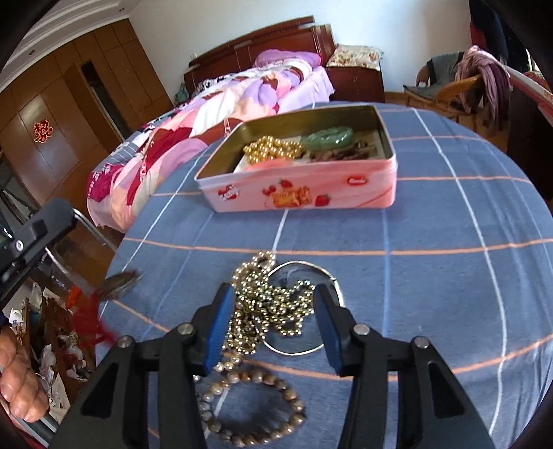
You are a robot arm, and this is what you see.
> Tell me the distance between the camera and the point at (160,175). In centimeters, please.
Approx. 60.0 cm
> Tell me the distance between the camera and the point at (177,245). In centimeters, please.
Approx. 22.3 cm
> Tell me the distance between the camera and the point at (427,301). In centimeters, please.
Approx. 10.6 cm
